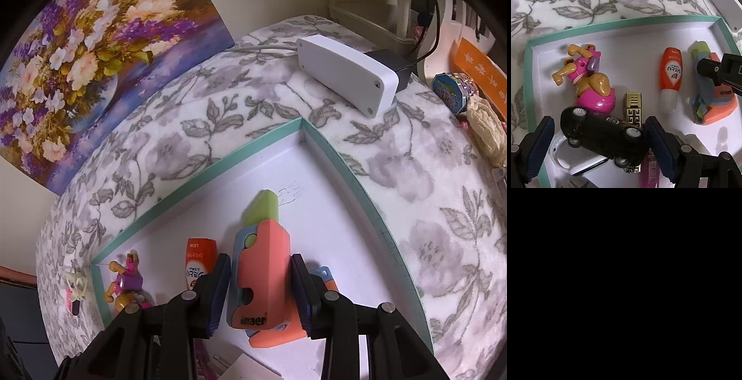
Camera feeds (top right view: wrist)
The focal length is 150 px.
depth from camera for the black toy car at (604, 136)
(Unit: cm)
9.4 cm
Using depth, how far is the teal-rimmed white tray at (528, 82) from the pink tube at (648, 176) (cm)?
16.1 cm
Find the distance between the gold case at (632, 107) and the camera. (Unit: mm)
146 mm
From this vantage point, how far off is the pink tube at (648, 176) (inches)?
5.7 in
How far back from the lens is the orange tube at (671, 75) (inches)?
6.4 in
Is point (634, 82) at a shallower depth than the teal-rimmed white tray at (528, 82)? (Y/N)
N
